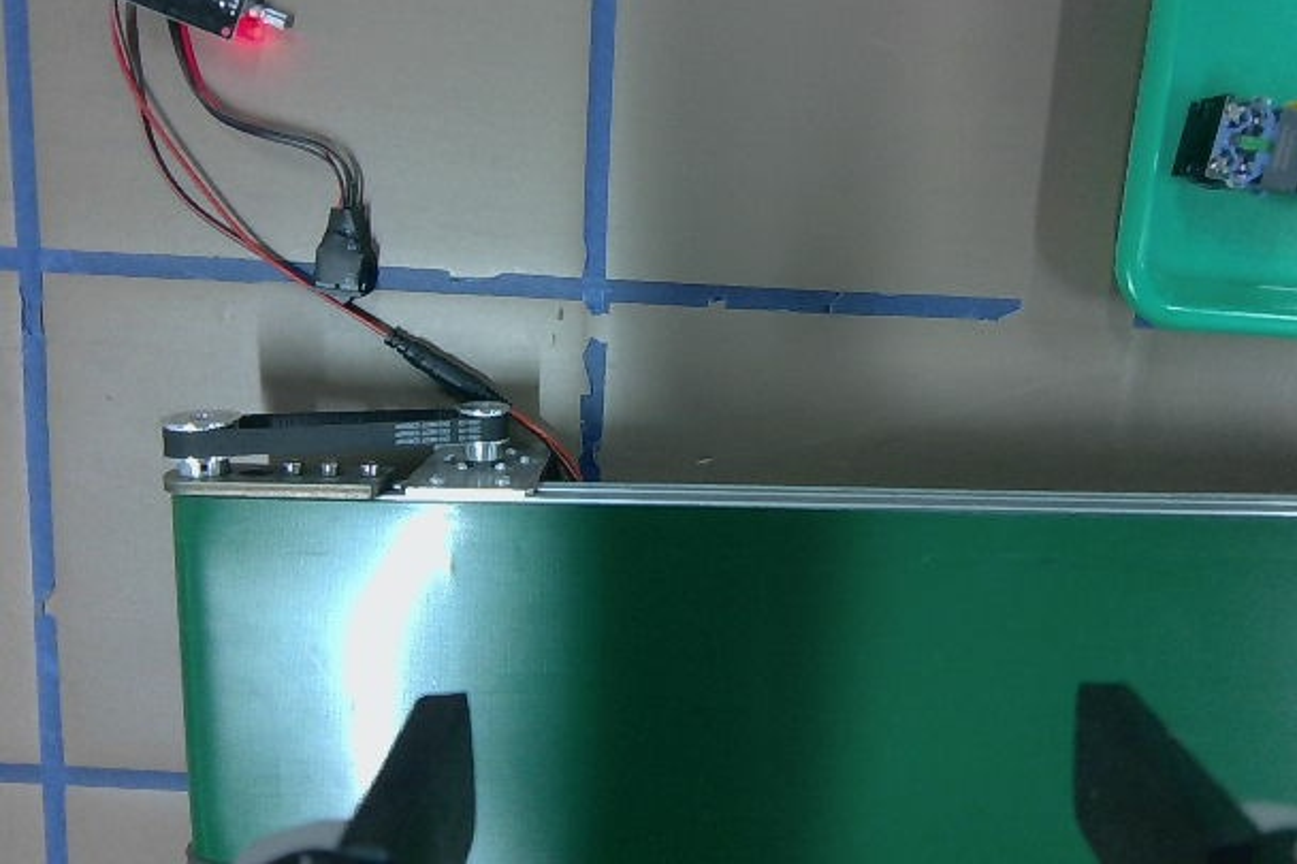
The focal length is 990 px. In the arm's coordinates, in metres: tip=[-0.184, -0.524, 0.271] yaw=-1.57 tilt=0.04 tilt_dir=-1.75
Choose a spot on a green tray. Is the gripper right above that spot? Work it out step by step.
Green tray: pixel (1259, 1)
Where the gripper would land: (696, 410)
Offset right in the image ≈ 0.241 m
Offset up in the image ≈ 0.170 m
Image right, in the arm's axes = (cos(yaw), sin(yaw)) = (cos(-1.57), sin(-1.57)) = (0.001, -1.000)
Image up, in the arm's axes = (-sin(yaw), cos(yaw)) = (1.000, 0.001)
Move = offset right · image right + offset up · image up = 0.241 · (0.001, -1.000) + 0.170 · (1.000, 0.001) = (0.170, -0.241) m
Target = tip + move = (-0.184, -0.524) + (0.170, -0.241) = (-0.014, -0.765) m
Length of the move = √(0.170² + (-0.241)²) = 0.295 m
Lined up (within 0.02 m)? 0.295 ≥ 0.02, so no
